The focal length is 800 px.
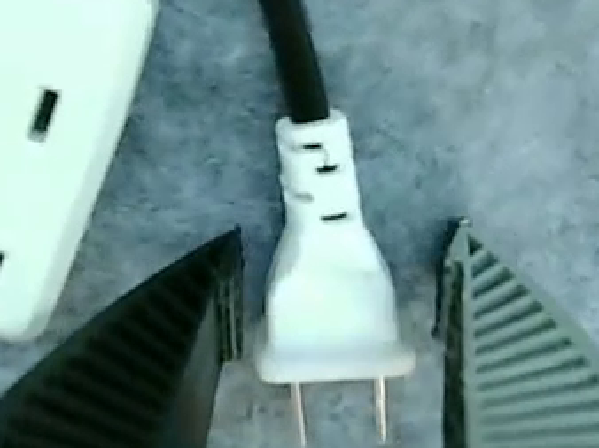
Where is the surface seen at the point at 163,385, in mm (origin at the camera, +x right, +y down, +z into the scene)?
(-16, 19, 98)

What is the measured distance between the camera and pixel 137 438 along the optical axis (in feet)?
0.298

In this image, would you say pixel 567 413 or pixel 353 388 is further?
pixel 353 388

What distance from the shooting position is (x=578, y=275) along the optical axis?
0.413ft

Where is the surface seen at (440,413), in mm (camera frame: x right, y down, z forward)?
(23, 31, 137)

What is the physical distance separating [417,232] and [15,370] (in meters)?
0.068

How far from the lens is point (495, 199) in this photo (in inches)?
4.73

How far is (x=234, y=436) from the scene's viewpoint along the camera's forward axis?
13.8 centimetres

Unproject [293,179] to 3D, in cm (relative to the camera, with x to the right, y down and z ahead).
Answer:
(-0.1, -0.6, 11.3)

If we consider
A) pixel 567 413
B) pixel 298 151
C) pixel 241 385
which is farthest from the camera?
pixel 241 385

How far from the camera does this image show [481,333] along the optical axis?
101mm

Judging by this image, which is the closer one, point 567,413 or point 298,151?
point 567,413

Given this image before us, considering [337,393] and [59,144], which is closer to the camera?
[59,144]

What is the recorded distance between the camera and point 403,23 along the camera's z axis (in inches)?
4.27

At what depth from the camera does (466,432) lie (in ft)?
0.291

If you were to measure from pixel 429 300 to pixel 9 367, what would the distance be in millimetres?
68

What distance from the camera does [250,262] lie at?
12.4 cm

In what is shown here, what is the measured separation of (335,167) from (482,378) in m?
0.035

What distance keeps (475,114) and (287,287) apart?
0.121ft

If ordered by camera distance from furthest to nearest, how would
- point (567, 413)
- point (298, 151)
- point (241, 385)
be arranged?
point (241, 385), point (298, 151), point (567, 413)

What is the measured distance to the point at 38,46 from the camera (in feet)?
0.297

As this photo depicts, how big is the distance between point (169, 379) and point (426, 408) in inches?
2.09
